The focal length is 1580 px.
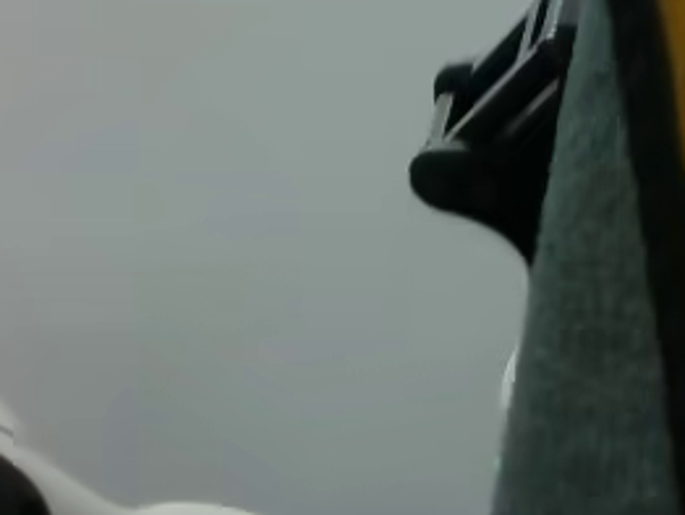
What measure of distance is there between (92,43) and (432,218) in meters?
0.18

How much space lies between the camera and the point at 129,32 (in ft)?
2.50

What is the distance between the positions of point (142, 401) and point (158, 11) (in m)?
0.18

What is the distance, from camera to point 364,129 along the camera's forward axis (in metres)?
0.75

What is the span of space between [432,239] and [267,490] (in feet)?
0.46

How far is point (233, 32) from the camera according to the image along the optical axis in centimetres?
75.7

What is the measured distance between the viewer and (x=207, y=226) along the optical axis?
0.75 meters

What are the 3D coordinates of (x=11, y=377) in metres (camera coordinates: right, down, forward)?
(-0.152, 0.056, 0.753)

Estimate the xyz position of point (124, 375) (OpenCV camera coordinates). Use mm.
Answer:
(-101, 55, 749)

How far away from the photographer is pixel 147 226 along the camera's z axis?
2.472 ft

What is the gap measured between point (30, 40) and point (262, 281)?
0.16 m

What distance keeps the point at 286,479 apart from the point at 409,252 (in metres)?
0.12

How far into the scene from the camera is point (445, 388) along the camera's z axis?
736 mm

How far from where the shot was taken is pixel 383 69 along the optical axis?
74.8cm

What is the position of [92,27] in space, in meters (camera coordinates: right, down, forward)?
(-0.116, -0.108, 0.763)

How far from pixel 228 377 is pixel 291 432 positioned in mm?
39

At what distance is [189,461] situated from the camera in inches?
29.29

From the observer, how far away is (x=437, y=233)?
74.1 cm
